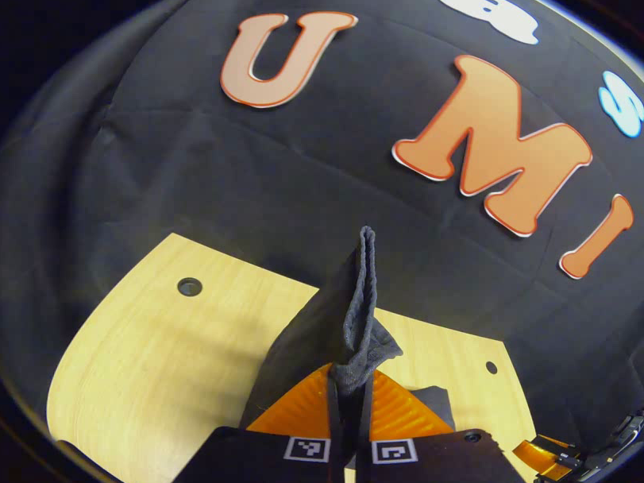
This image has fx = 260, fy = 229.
Query: Depth of the black cloth wall seen at (287,179) minus depth of the dark jeans seen at (352,314)? Use a full sentence.
Result: The black cloth wall seen at (287,179) is more remote from the camera than the dark jeans seen at (352,314) by 38.3 cm.
Query: depth of the table seen at (161,361)
Use a full sentence.
Result: In camera coordinates, the table seen at (161,361) has a depth of 33.2 cm.
Query: The surface at (426,119) and the black cloth wall seen at (287,179): distance? Use a full sentence.
Result: From the surface at (426,119) to the black cloth wall seen at (287,179) it is 31.4 cm.
Query: distance between the dark jeans seen at (352,314) and the table seen at (161,361)? Use a full sentence.
Result: Going straight from the dark jeans seen at (352,314) to the table seen at (161,361) covers 40.1 cm.
Query: is the surface at (547,287) more distant from the lens than the surface at (495,320)
True or false?
Result: false
